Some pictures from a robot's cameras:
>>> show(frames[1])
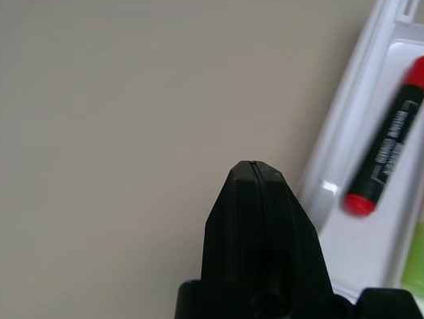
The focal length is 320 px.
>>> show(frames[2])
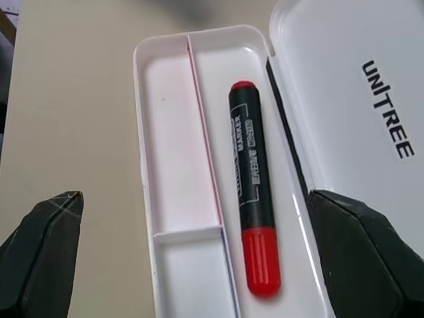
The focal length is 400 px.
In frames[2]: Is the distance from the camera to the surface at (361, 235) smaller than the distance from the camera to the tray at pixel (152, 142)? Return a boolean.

true

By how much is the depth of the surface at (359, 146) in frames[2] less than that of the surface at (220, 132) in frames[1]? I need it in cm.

3.2

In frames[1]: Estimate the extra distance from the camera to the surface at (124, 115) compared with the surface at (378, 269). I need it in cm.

10.3

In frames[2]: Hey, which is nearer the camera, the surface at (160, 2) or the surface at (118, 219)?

surface at (118, 219)

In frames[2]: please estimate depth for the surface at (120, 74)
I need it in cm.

26.3

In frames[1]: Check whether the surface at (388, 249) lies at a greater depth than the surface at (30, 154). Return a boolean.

false

